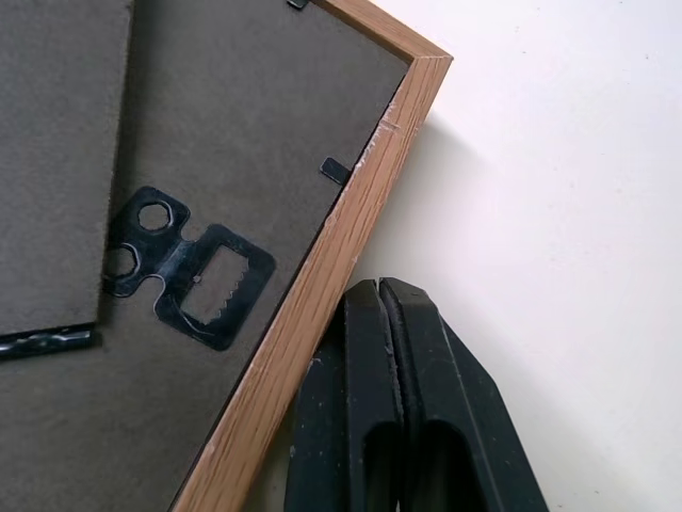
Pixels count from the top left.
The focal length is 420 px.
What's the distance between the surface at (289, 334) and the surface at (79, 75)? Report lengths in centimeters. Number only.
6.4

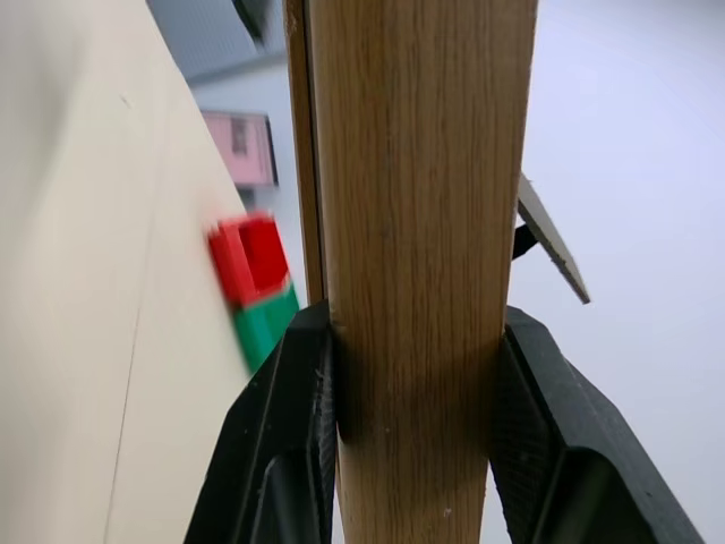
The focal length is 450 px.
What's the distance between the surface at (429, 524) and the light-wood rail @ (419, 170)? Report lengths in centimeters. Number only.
6.9

